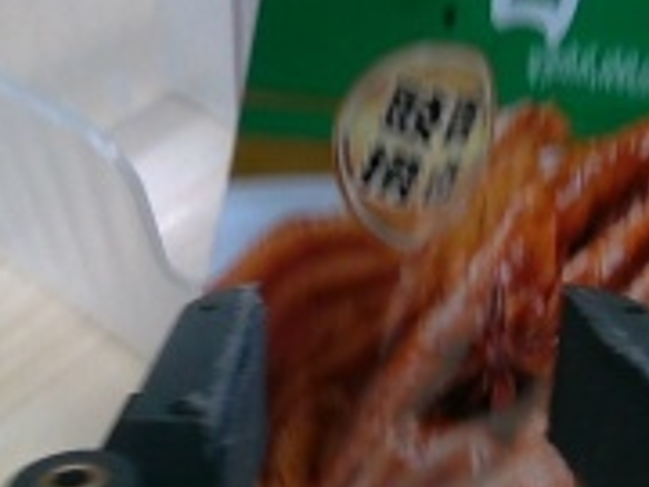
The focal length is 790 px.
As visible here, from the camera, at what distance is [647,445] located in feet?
0.250

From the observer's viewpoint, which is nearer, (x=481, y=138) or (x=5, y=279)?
(x=481, y=138)

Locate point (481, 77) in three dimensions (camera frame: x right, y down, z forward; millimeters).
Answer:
(25, -26, 125)

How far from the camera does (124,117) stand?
322 mm

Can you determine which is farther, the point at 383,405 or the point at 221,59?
the point at 221,59

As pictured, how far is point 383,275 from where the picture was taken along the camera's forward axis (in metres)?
0.132

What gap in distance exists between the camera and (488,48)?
0.124 m

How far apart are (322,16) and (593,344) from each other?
0.199 ft

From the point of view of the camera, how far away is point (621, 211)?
0.149 meters

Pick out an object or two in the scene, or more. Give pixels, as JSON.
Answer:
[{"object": "bag", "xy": [427, 355]}]

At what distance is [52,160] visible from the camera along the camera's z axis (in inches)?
7.34

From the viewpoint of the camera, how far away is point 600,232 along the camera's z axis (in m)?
0.148

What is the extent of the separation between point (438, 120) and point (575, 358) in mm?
47

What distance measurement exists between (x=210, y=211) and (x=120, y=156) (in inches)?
4.62

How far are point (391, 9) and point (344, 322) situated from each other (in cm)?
5.1

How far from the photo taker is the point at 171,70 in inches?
13.00

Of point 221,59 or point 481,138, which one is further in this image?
point 221,59

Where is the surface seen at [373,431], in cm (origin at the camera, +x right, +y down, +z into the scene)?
(0.9, 3.4, 14.0)
